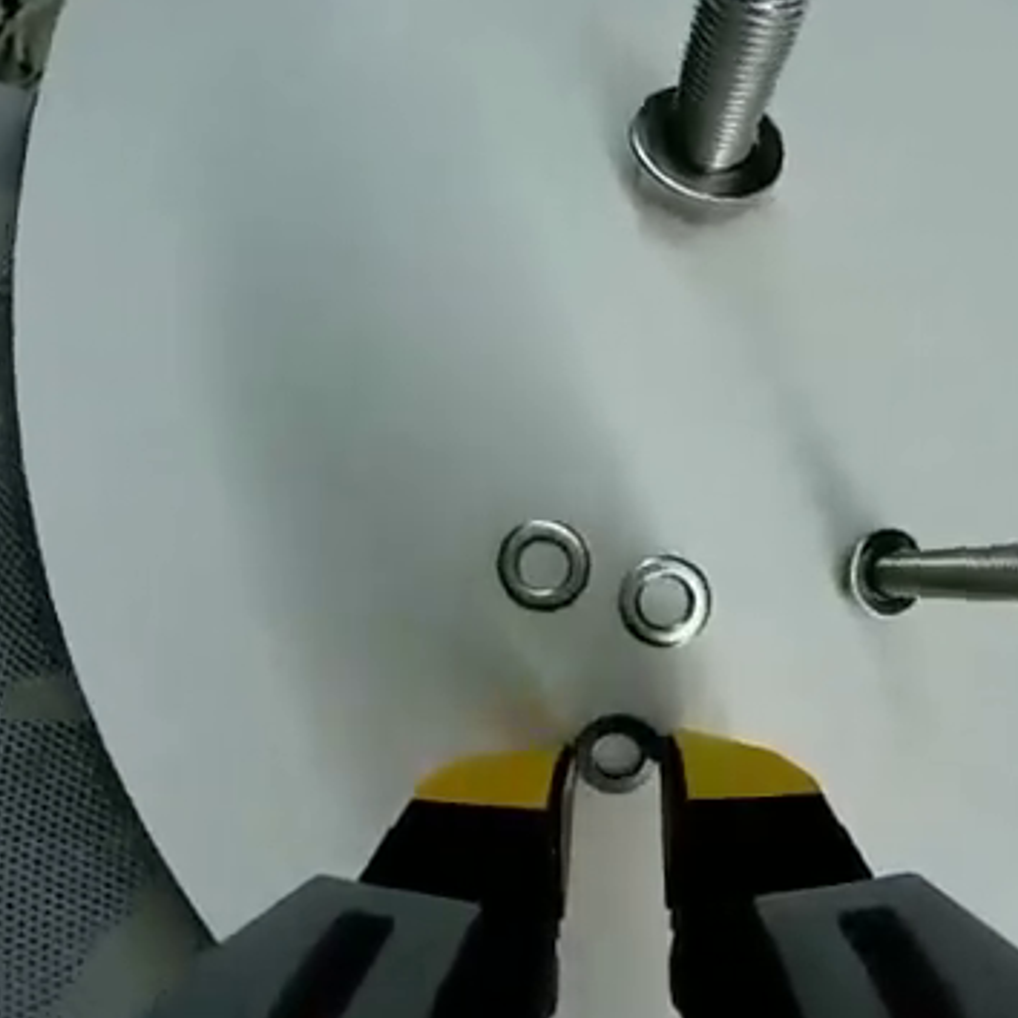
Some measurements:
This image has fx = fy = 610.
**Any idea how wide the small metal washer seen at column 536, row 533 is (mm)?**
19 millimeters

**How far back from the lens is the small metal washer seen at column 536, row 533 (mm)?**
129 millimeters

**Say how far the small metal washer seen at column 536, row 533 is from the steel threaded stud seen at column 703, row 136. Report lengths in mm.**
93 millimeters

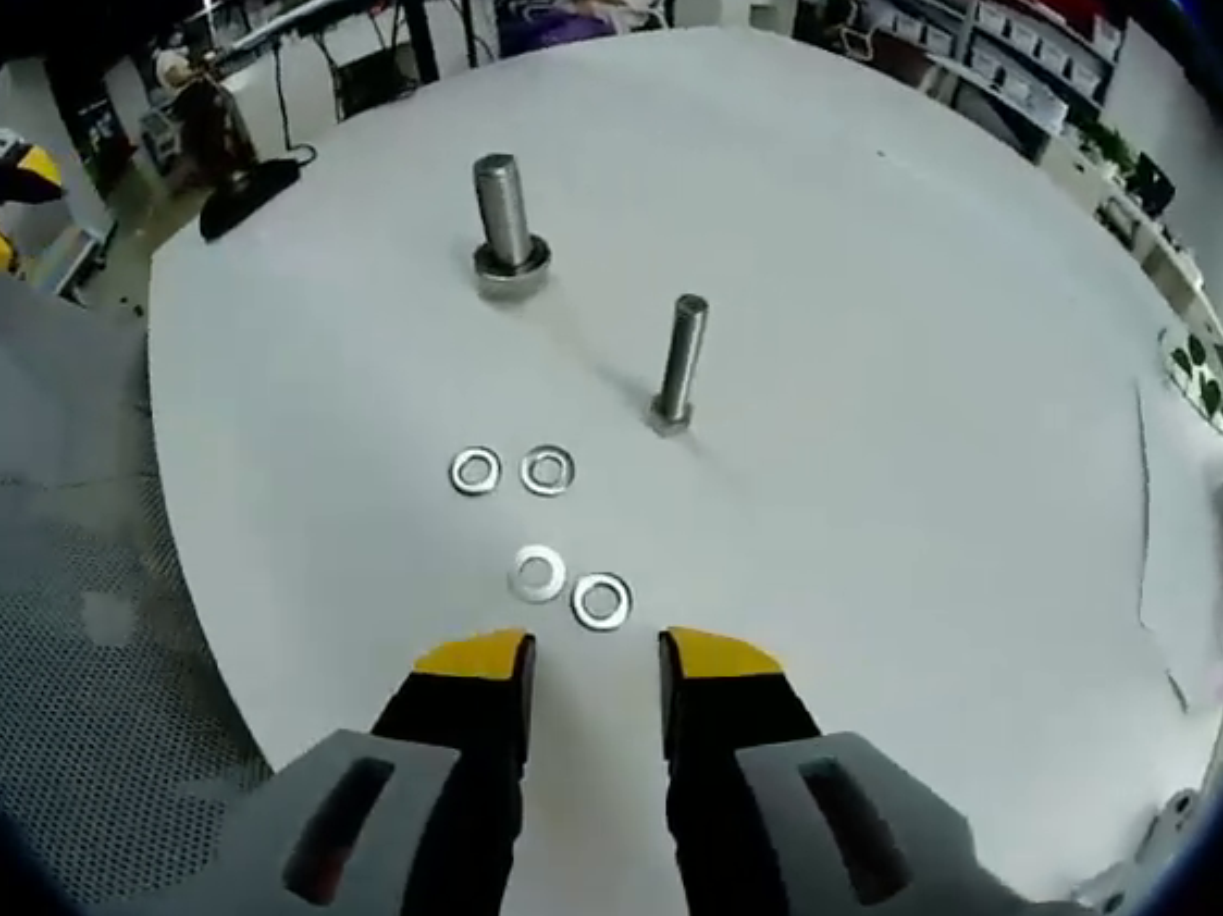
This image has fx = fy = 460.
**How far back from the lens is the small metal washer seen at column 588, row 584 (mm)?**
143 millimeters

